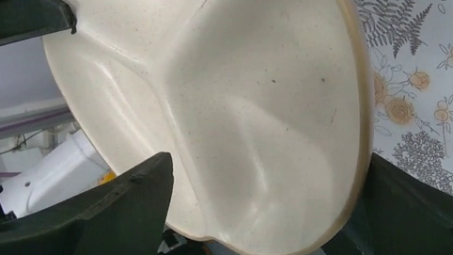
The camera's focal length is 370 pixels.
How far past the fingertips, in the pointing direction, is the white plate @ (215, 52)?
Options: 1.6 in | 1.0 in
1.6 in
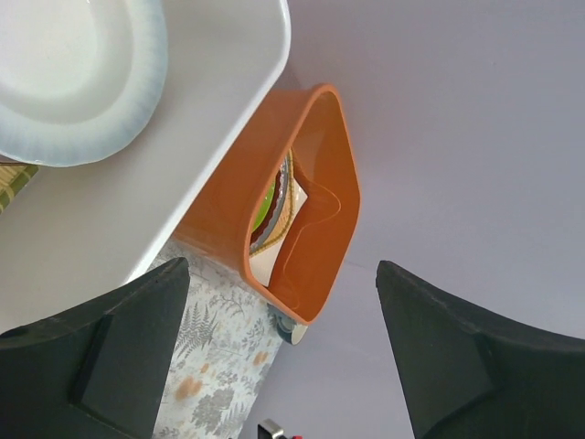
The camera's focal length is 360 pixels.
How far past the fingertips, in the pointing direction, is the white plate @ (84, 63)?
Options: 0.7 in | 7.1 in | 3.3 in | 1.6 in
7.1 in
